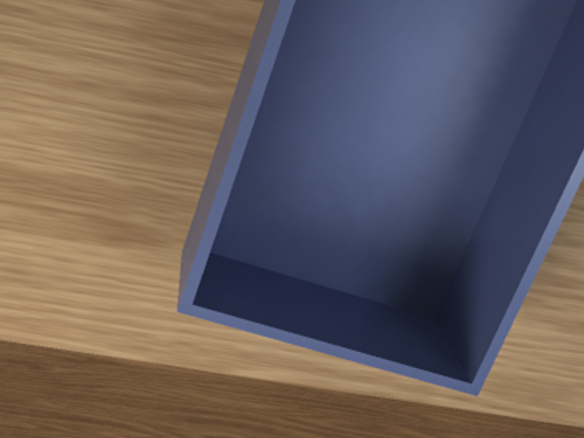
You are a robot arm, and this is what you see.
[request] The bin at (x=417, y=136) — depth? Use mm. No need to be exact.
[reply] 474 millimetres
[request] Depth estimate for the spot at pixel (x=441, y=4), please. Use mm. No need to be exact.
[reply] 453 millimetres
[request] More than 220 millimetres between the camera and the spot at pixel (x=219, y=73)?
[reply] Yep
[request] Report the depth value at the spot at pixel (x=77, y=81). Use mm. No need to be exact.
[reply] 451 millimetres
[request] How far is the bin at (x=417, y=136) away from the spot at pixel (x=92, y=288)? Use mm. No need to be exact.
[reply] 204 millimetres
